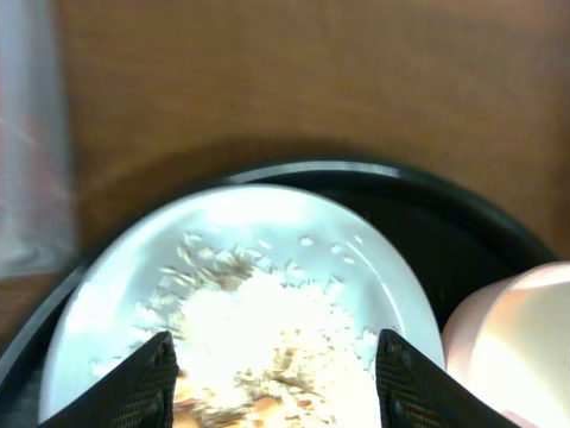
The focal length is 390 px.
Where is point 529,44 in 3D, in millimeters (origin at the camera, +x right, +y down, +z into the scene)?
(179, -124, 283)

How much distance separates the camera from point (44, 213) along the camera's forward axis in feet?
0.623

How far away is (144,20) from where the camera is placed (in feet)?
0.733

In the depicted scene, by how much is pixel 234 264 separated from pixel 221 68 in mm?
116

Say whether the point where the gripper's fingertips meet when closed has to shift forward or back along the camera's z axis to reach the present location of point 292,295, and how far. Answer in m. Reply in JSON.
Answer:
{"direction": "forward", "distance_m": 0.106}

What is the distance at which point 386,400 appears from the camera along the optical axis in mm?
86

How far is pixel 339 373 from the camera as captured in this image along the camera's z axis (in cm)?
19.5

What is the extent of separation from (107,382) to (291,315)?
136 mm

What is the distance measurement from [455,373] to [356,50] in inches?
7.77

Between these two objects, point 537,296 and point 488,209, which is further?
point 488,209

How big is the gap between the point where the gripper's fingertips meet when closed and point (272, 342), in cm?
9.8

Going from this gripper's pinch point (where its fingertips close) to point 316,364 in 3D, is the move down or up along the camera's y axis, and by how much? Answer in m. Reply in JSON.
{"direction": "down", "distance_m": 0.041}

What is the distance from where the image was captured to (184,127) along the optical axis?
216 millimetres

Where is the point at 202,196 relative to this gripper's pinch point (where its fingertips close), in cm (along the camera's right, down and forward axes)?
(-3.8, -4.2, 9.2)

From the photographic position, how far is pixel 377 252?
20.7 cm

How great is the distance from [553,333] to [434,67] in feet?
0.604

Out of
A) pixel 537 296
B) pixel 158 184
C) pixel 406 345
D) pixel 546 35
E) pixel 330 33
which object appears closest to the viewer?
pixel 406 345

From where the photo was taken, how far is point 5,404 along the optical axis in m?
0.162

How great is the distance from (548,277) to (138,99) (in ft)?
0.748

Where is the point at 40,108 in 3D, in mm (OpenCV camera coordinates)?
(-128, -55, 198)

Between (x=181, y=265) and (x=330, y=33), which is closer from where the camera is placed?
(x=181, y=265)

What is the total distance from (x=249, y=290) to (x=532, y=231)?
0.191m

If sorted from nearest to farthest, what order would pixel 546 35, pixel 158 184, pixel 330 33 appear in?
pixel 158 184 → pixel 330 33 → pixel 546 35

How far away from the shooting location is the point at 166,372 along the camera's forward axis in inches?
3.42

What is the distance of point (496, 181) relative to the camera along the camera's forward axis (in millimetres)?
255

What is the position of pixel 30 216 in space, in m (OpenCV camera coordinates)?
(-0.126, 0.001, 0.188)

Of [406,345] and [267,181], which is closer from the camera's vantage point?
[406,345]
